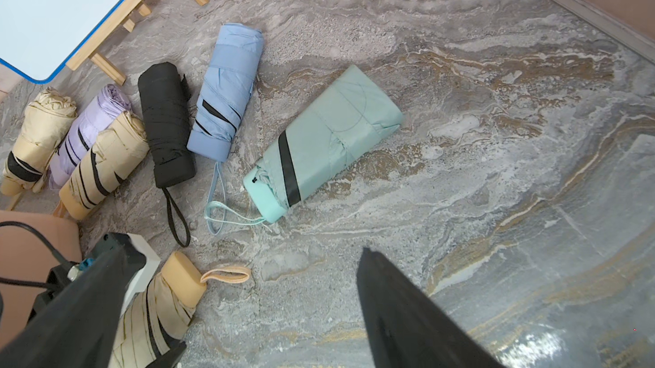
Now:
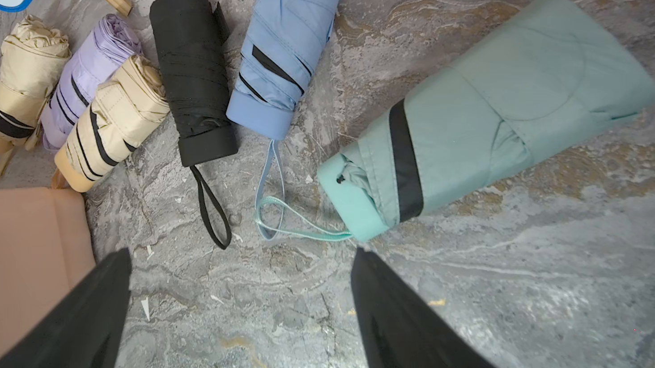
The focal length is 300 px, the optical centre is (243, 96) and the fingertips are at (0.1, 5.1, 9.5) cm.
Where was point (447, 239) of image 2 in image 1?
[323, 217]
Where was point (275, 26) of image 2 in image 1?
[216, 87]
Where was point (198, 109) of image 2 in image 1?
[168, 144]
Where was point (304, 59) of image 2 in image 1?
[234, 107]
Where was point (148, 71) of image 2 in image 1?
[135, 122]
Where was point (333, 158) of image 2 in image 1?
[252, 168]
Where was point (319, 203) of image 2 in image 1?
[248, 204]
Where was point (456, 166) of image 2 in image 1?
[312, 162]
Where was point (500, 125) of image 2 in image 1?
[331, 135]
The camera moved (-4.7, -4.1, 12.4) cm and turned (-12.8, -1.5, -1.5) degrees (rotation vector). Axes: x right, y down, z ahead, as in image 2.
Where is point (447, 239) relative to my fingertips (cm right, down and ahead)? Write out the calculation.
Same point in image 1: (323, 217)
Lens distortion: small
Without the rotation = (323, 217) rotated by (12.8, 1.5, 1.5) degrees = (324, 147)
Disparity in x = 324 - 447 = -123 px
Pixels from centre = 324 - 243 = 81 px
Depth = (focal length · move right - pixels from centre · move ahead) / disparity = (300 · (-4.7) - 81 · 12.4) / (-123) = (-1410 - 1004.4) / (-123) = -2414.4 / (-123) = 19.6 cm
Right of the camera ≈ 13.4 cm
Down from the camera ≈ 8.8 cm
From the fingertips = (right, down, depth) - fingertips = (13.4, 8.8, 19.6) - (0.1, 5.1, 9.5) = (13.3, 3.7, 10.1) cm
Between the fingers? no
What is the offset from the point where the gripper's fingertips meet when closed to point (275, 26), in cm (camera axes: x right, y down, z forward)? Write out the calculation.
Same point in image 1: (216, 87)
Lens distortion: small
Without the rotation = (216, 87) rotated by (12.8, 1.5, 1.5) degrees = (224, 18)
Disparity in x = 224 - 275 = -51 px
Pixels from centre = 224 - 243 = -19 px
Depth = (focal length · move right - pixels from centre · move ahead) / disparity = (300 · (-4.7) - (-19) · 12.4) / (-51) = (-1410 - (-235.6)) / (-51) = -1174.4 / (-51) = 23.0 cm
Right of the camera ≈ 2.4 cm
Down from the camera ≈ -5.0 cm
From the fingertips = (right, down, depth) - fingertips = (2.4, -5.0, 23.0) - (0.1, 5.1, 9.5) = (2.3, -10.1, 13.5) cm
Between the fingers? no
